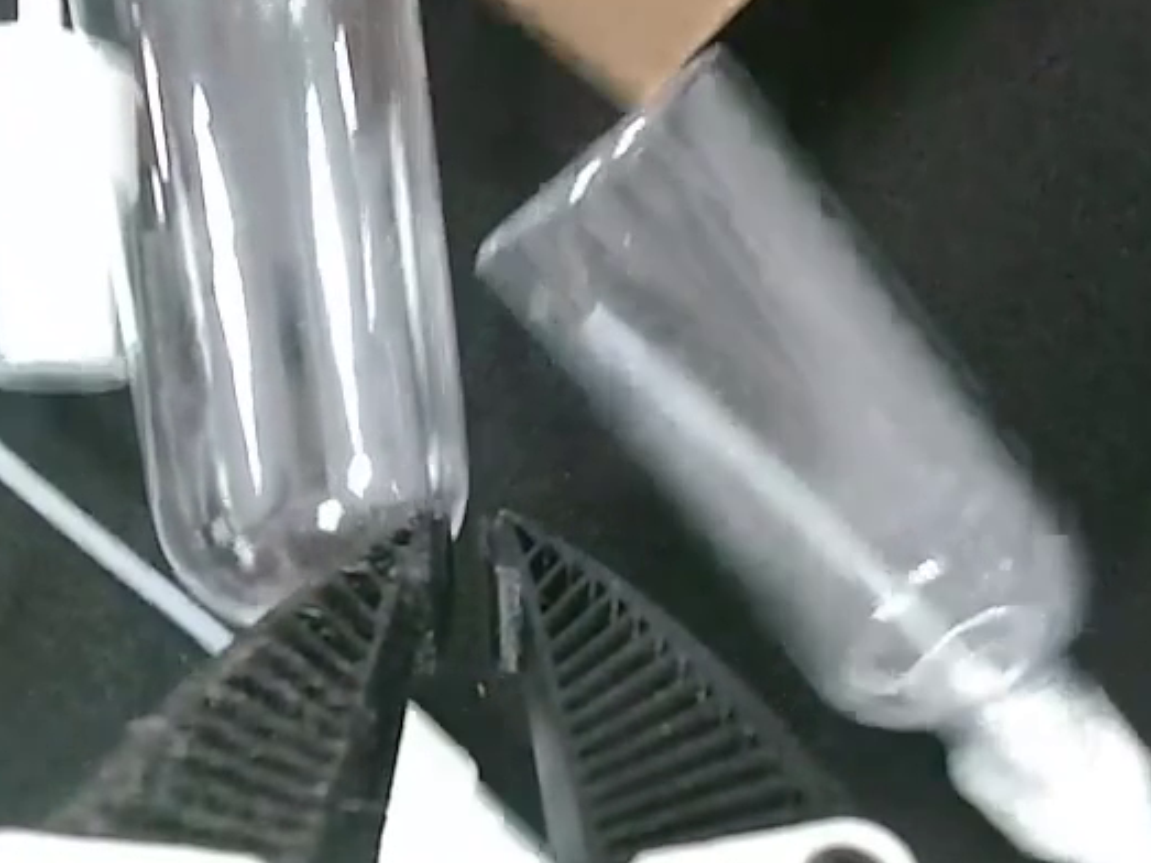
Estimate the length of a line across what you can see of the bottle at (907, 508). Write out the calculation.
True size ≈ 4.9 cm
Opposite edges: (767, 624), (997, 436)
Apparent size = sqrt((997 - 767)^2 + (624 - 436)^2) = 297 px
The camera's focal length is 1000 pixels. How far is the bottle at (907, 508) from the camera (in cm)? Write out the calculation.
Depth = focal length * true size / apparent size = 1000 * 4.9 / 297 = 16.5 cm
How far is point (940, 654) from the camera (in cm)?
15.6
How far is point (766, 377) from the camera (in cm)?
15.4
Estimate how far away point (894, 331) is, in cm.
15.9
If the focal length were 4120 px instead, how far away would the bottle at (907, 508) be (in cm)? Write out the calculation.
Depth = focal length * true size / apparent size = 4120 * 4.9 / 297 = 68.0 cm
